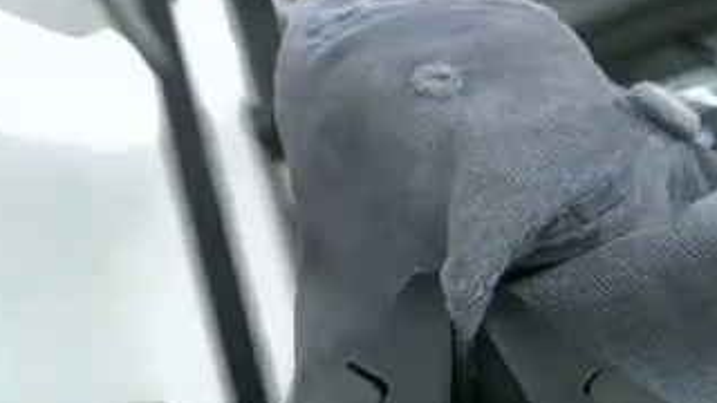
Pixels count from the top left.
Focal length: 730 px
1. What's the depth to the point at (245, 366)? Use a full sentence.
The range from the camera to the point at (245, 366) is 0.821 m.
2. How far away from the viewer does the point at (375, 99) sit? Use a full sentence.
The camera is separated from the point at (375, 99) by 0.127 m.
3. How much more distant than the point at (420, 3) is the point at (666, 14)? Use a full sentence.
The depth gap between the point at (420, 3) and the farther point at (666, 14) is 3.198 m.
4. Could you estimate how far the point at (541, 330) is from the camera? Use a full sentence.
From where the picture was taken, the point at (541, 330) is about 0.084 m away.
5. Give an estimate of the distance between the point at (420, 3) and the point at (373, 95). Use a full sentence.
The point at (420, 3) and the point at (373, 95) sit about 0.022 m from each other.
